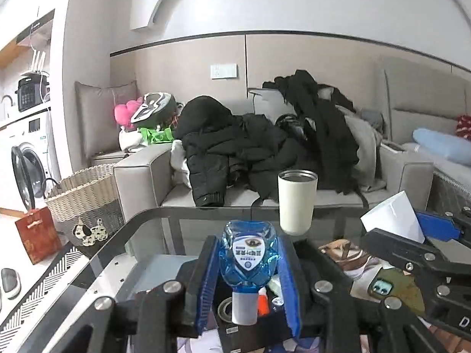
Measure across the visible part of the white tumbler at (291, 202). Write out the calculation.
Real span ≈ 7.8 cm
Endpoints: (278, 202), (315, 202)
Span in the image = 315 − 278 = 37 px
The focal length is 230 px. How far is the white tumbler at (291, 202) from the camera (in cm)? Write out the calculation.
Depth = focal length × real span ÷ span in the image = 230 × 7.8 ÷ 37 = 48.5 cm
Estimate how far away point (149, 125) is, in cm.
122.0
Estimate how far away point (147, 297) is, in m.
0.07
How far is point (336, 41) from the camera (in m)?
1.30
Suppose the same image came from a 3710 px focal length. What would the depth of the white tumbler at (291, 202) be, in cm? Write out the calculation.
Depth = focal length × real span ÷ span in the image = 3710 × 7.8 ÷ 37 = 782.1 cm
